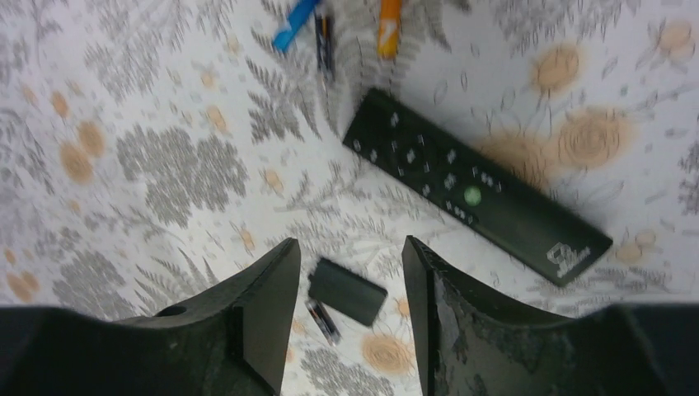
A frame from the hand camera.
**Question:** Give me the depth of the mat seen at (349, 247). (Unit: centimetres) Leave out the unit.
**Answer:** 25.5

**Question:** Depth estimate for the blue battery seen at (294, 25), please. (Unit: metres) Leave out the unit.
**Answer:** 0.198

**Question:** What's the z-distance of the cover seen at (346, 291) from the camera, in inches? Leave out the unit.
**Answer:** 10.4

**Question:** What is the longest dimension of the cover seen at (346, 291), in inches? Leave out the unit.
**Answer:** 2.3

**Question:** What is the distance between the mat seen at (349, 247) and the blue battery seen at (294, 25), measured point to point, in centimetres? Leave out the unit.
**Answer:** 14.6

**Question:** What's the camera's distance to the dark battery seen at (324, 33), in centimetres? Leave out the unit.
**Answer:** 19.6

